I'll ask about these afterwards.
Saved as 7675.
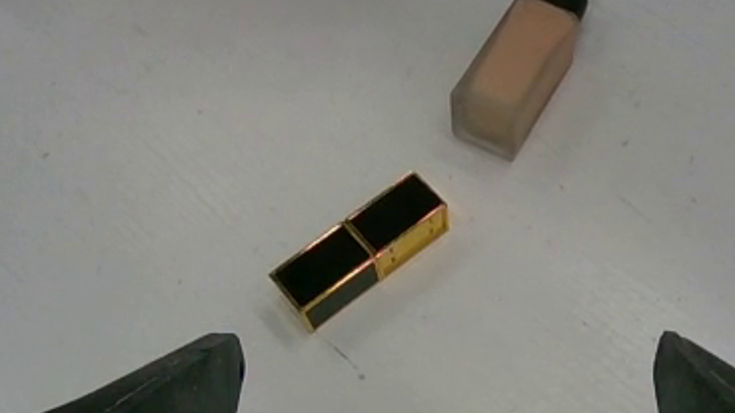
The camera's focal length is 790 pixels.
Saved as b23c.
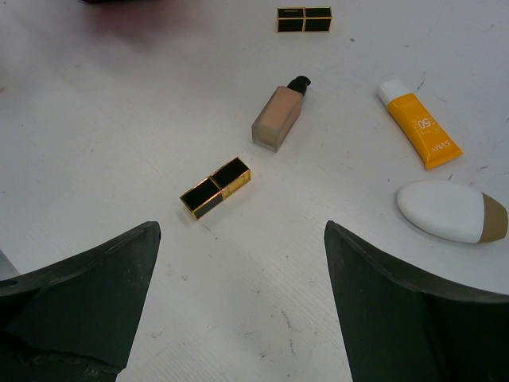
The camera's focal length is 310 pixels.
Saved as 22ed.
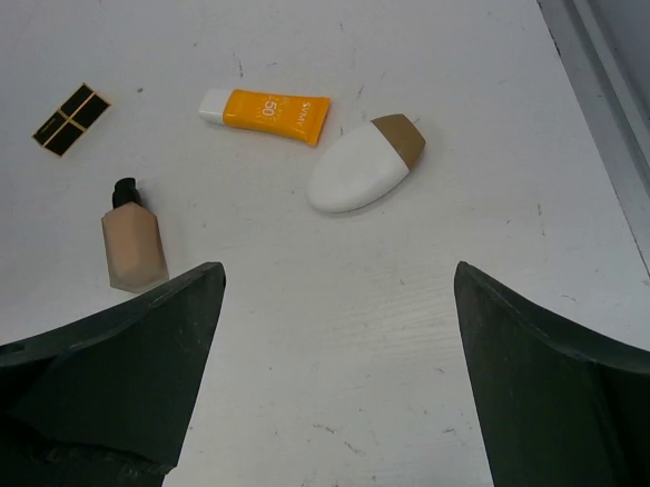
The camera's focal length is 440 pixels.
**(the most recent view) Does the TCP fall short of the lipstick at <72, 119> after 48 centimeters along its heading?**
nope

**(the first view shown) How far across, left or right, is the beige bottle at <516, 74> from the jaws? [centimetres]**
right 2.1 centimeters

